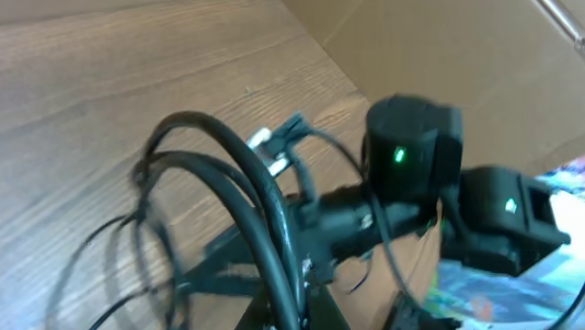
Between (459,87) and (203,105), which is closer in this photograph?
(203,105)

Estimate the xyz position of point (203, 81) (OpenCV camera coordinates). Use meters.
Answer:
(-0.169, -0.158, 0.674)

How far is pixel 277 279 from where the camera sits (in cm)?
7.2

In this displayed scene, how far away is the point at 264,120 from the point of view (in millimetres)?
715

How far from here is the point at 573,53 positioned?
68.1 cm

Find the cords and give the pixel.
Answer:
[241, 182]

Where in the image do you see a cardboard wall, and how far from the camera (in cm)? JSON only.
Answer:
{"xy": [462, 38], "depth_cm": 78.2}

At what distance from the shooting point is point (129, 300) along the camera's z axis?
0.430m

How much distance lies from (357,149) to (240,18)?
419mm

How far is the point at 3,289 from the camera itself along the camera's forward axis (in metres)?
0.372

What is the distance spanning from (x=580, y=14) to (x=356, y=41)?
0.467 meters

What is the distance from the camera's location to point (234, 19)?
2.717ft

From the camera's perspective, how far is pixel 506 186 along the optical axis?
0.292 meters

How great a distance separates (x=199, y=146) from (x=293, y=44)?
1.545 feet

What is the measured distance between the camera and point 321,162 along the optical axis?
74.4 centimetres

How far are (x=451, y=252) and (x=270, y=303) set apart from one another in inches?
10.00

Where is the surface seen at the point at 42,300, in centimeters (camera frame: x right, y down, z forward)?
(-26.8, 14.5, 38.4)

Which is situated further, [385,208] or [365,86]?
[365,86]

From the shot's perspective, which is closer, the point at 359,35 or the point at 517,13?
the point at 517,13
